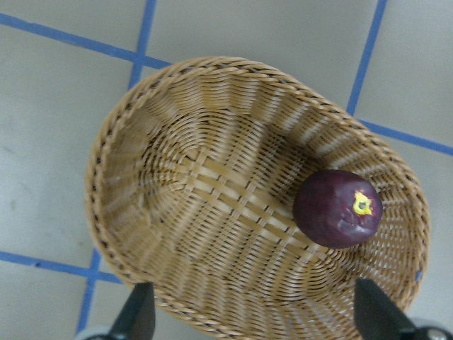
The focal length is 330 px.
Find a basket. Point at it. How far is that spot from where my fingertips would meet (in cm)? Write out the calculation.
Where the fingertips would meet: pixel (252, 288), depth: about 16.0 cm
Basket: pixel (203, 155), depth: about 34.5 cm
Forward = object depth - fingertip depth = 34.5 - 16.0 = 18.5 cm
Right of the fingertips: about -3.7 cm
Down from the fingertips: about -7.3 cm
Total distance = sqrt(forward^2 + right^2 + down^2) = sqrt(18.5^2 + (-3.7)^2 + (-7.3)^2) = 20.2 cm
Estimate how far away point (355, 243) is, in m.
0.32
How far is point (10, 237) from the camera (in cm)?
34.4
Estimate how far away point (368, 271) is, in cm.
37.2
